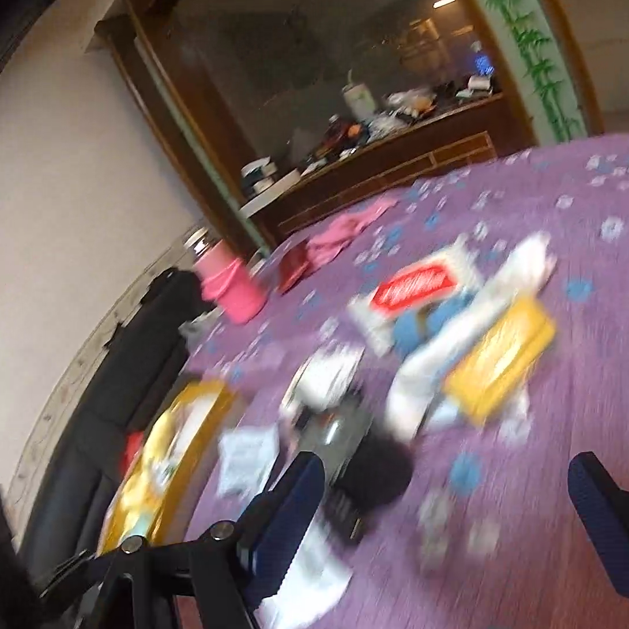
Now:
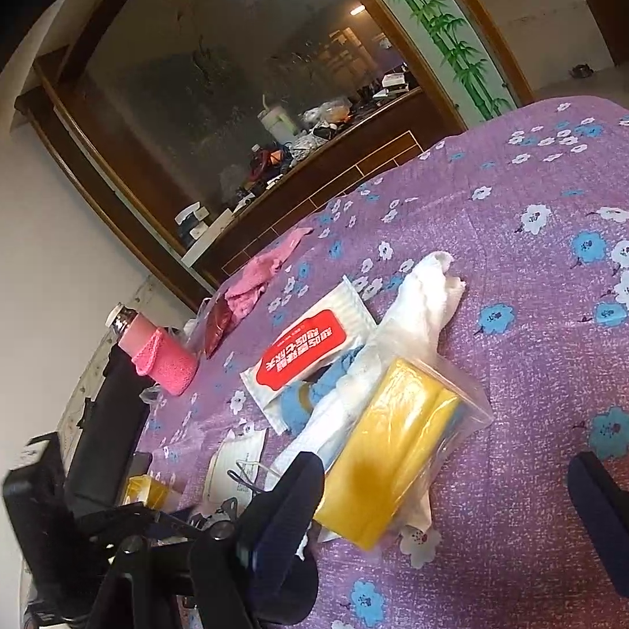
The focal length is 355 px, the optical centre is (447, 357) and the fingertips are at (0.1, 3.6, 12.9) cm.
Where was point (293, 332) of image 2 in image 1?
[410, 272]
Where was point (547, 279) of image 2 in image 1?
[617, 270]
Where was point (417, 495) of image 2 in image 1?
[518, 388]
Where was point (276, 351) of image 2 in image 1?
[393, 284]
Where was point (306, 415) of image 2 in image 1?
[418, 336]
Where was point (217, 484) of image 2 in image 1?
[302, 394]
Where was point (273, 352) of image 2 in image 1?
[389, 284]
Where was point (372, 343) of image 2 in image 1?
[492, 286]
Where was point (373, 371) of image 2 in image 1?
[498, 302]
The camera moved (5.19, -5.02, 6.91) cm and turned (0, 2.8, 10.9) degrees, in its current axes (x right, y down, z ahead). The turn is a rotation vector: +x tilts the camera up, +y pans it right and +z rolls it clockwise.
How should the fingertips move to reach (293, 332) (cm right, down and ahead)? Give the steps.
Match in image 1: (410, 272)
Lens distortion: too large to triangulate
Depth by eye ≈ 25.2 cm
Right of the camera ≈ -11.7 cm
Down from the camera ≈ -1.9 cm
Offset = (right, down, depth) − fingertips = (-11.7, -1.9, 25.2) − (0.1, 3.6, 12.9) = (-11.8, -5.5, 12.3) cm
Between the fingers? no
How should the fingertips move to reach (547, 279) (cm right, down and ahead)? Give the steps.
Match in image 1: (617, 270)
Lens distortion: too large to triangulate
Depth by eye ≈ 20.4 cm
Right of the camera ≈ 6.1 cm
Down from the camera ≈ -4.7 cm
Offset = (right, down, depth) − fingertips = (6.1, -4.7, 20.4) − (0.1, 3.6, 12.9) = (6.0, -8.3, 7.5) cm
Between the fingers? no
